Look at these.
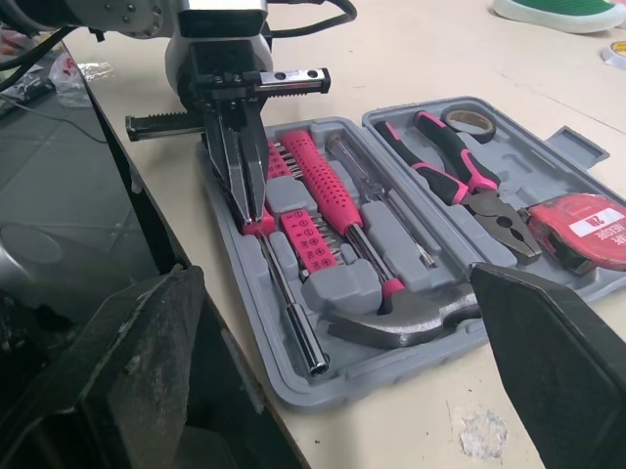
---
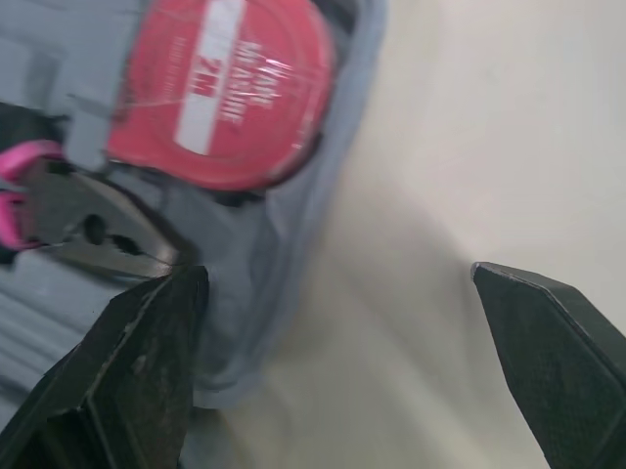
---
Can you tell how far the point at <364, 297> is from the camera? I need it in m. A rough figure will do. 0.09 m
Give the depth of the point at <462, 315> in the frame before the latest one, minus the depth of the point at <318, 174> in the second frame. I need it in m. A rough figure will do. 0.09 m
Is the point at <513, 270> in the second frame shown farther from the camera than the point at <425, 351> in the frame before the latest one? no
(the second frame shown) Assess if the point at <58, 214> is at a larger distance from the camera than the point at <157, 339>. yes
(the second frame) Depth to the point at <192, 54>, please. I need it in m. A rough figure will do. 0.09 m
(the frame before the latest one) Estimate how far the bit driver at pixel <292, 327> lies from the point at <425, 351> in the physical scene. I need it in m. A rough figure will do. 0.06 m
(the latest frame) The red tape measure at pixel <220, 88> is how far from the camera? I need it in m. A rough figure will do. 0.09 m
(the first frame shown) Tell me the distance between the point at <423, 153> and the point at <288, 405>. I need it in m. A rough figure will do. 0.21 m
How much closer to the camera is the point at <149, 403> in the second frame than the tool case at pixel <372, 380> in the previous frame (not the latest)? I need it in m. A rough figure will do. 0.09 m
